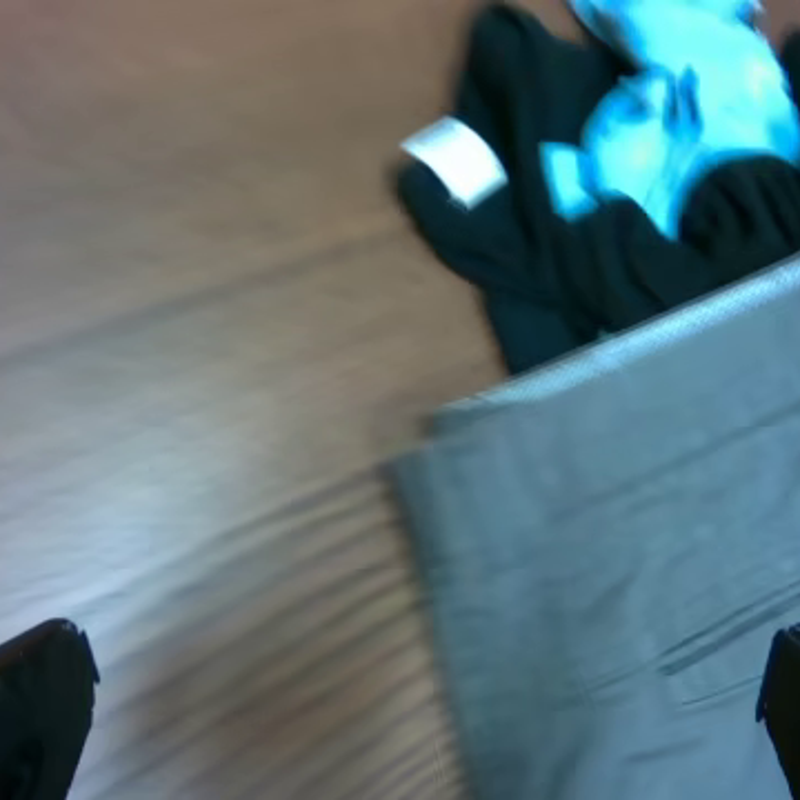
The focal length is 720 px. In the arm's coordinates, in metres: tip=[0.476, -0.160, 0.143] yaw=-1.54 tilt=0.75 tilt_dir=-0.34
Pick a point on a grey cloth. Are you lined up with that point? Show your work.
Grey cloth: pixel (756, 470)
Spot straight below the gripper: (278, 616)
Gap right in the picture ≈ 0.157 m
Gap up in the picture ≈ 0.050 m
Picture right, in the arm's axes = (cos(yaw), sin(yaw)) = (cos(-1.54), sin(-1.54)) = (0.031, -1.000)
Picture up, in the arm's axes = (-sin(yaw), cos(yaw)) = (1.000, 0.031)
Move = gap right * picture right + gap up * picture up = 0.157 * (0.031, -1.000) + 0.050 * (1.000, 0.031) = (0.055, -0.155) m
New position = tip + move = (0.476, -0.160) + (0.055, -0.155) = (0.531, -0.315) m
Distance to move = sqrt(0.055^2 + (-0.155)^2) = 0.164 m
Lined up (within 0.02 m)? 0.164 >= 0.02, so no
